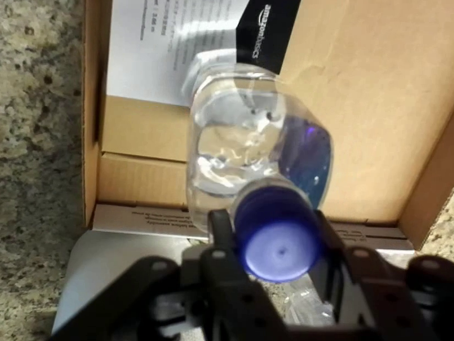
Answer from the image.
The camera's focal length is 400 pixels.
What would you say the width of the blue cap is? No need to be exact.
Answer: 3cm.
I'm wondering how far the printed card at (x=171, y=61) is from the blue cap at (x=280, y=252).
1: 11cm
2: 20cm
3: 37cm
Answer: 2
